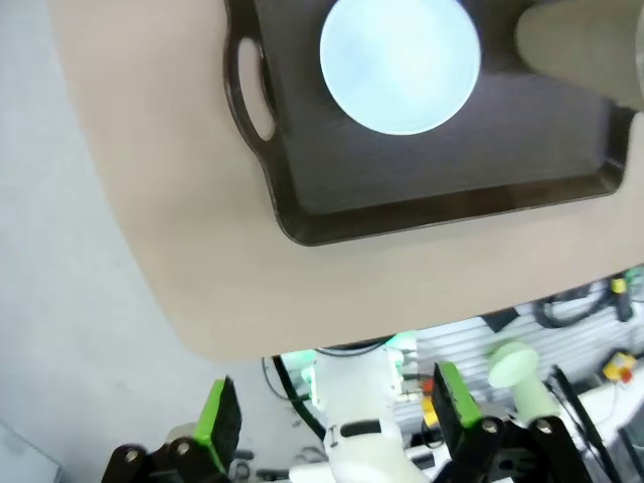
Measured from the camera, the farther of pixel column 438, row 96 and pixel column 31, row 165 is pixel column 31, row 165.
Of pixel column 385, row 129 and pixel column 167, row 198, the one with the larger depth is pixel column 167, row 198.
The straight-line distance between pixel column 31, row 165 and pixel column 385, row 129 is 152.0cm.
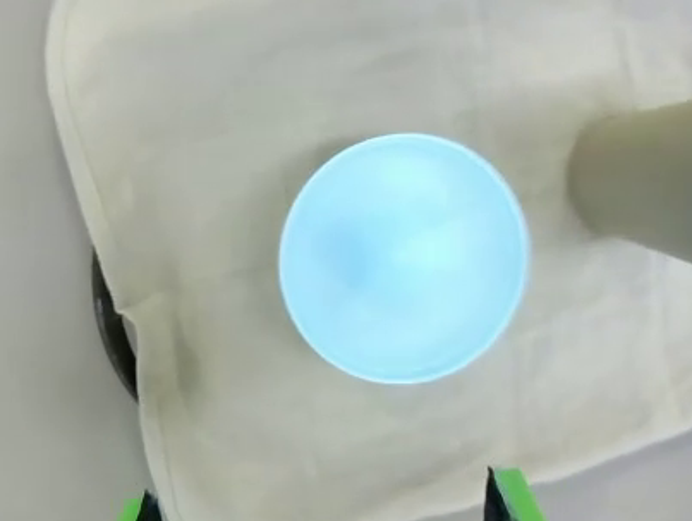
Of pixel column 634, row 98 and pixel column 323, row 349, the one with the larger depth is pixel column 634, row 98.
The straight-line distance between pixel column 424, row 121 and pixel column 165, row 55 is 13.8cm.
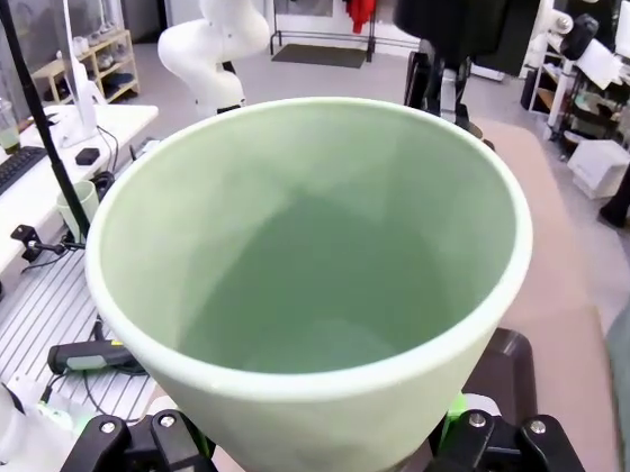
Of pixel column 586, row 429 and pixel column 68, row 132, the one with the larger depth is pixel column 68, row 132.
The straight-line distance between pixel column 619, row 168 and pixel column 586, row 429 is 237.4cm.
